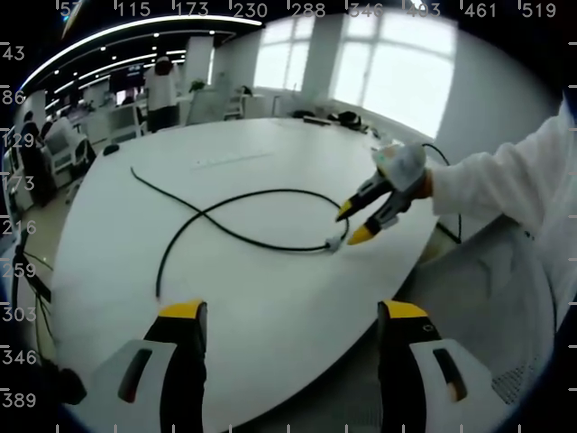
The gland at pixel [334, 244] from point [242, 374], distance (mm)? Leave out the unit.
261
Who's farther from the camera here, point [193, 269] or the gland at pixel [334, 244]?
gland at pixel [334, 244]
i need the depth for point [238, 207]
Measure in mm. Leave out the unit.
400
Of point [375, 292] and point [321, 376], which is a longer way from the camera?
point [375, 292]
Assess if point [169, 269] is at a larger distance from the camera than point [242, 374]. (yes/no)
Yes.
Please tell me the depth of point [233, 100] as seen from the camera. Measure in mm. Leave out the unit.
2731
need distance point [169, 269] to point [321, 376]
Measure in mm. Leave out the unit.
272
